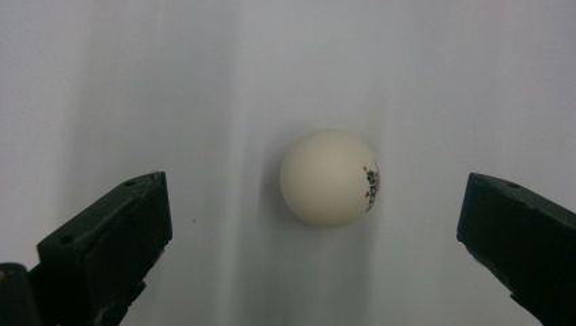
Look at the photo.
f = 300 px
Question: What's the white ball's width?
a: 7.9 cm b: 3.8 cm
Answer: b

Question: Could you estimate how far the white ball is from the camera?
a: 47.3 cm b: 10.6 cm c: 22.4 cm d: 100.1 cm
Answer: b

